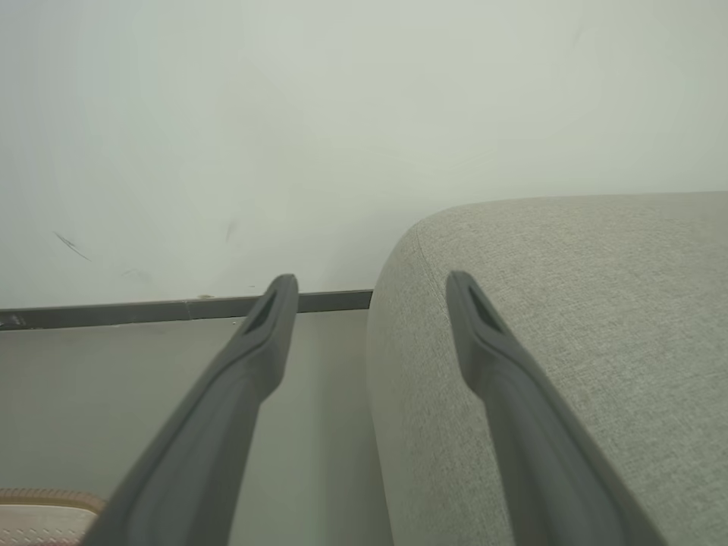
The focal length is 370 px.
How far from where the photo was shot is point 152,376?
1.928ft

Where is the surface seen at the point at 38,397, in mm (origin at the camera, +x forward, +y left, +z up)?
(539, 510, -194)

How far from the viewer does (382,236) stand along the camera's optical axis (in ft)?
2.150

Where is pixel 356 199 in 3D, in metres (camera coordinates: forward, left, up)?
(0.612, 0.010, 0.120)

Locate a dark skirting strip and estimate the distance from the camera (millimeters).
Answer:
(132,311), 674 millimeters

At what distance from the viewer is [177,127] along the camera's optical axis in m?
0.525

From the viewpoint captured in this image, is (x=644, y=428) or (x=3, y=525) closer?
(x=644, y=428)

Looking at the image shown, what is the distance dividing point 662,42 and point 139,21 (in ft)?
2.296

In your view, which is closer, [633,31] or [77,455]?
[77,455]

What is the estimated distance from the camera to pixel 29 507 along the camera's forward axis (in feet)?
0.927

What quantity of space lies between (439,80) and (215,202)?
0.375 metres

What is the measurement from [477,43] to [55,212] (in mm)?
670

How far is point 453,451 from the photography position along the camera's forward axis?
198mm

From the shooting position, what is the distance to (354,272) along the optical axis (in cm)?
69.0

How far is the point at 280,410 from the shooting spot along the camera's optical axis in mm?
545

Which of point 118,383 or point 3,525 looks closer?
point 3,525

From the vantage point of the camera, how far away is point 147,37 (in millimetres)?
468

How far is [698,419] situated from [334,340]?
55.7 cm
